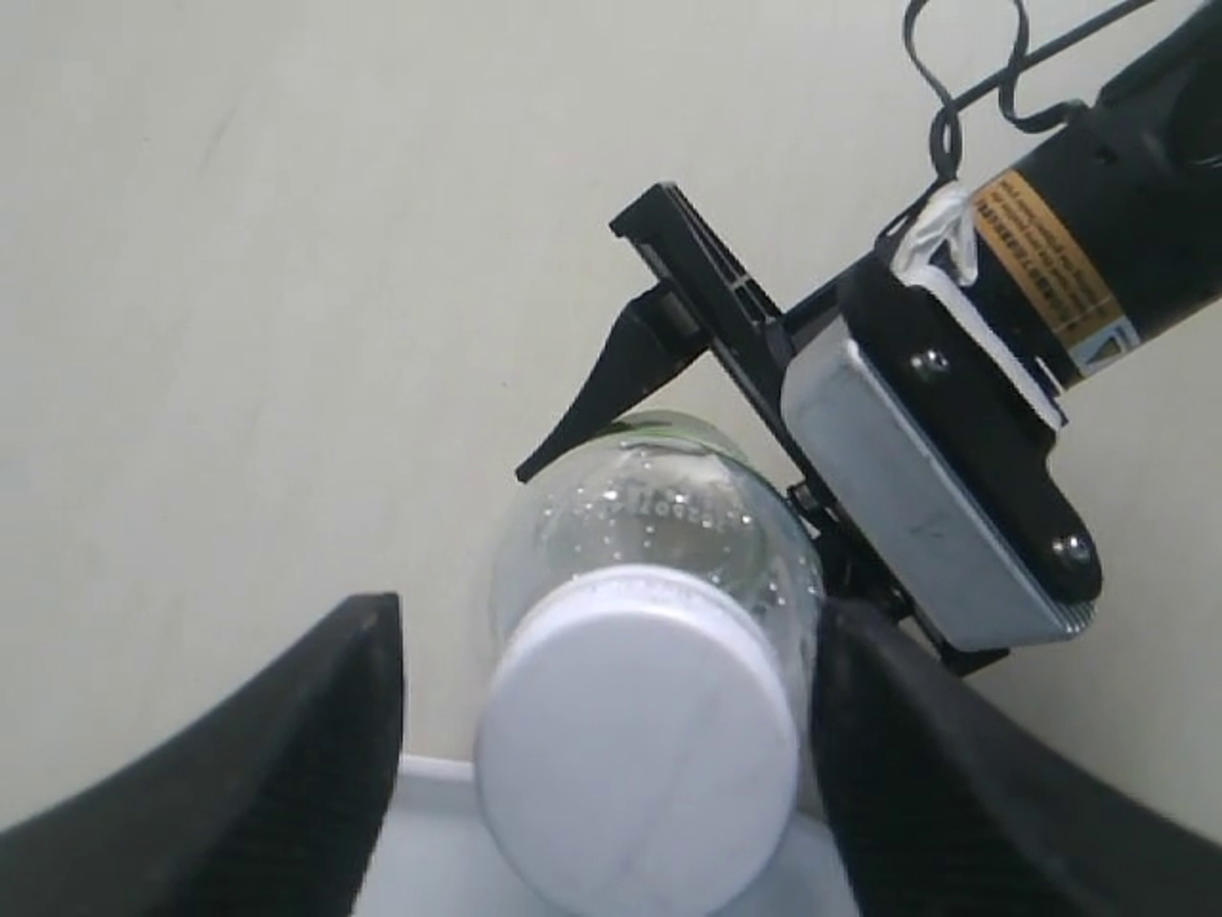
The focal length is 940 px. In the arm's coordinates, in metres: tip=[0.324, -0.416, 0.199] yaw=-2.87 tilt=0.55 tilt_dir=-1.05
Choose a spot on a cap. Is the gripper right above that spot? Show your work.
Cap: pixel (634, 747)
Where the gripper would land: (620, 667)
Gap right in the image ~ 0.001 m
Gap up in the image ~ -0.010 m
Image right, in the arm's axes = (cos(yaw), sin(yaw)) = (cos(-2.87), sin(-2.87)) = (-0.963, -0.268)
Image up, in the arm's axes = (-sin(yaw), cos(yaw)) = (0.268, -0.963)
Move = gap right * image right + gap up * image up = 0.001 * (-0.963, -0.268) + (-0.010) * (0.268, -0.963) = (-0.004, 0.009) m
Goal = tip + move = (0.324, -0.416) + (-0.004, 0.009) = (0.320, -0.407) m
Length of the move = sqrt((-0.004)**2 + 0.009**2) = 0.010 m
Lined up (within 0.02 m)? 0.010 < 0.02, so yes
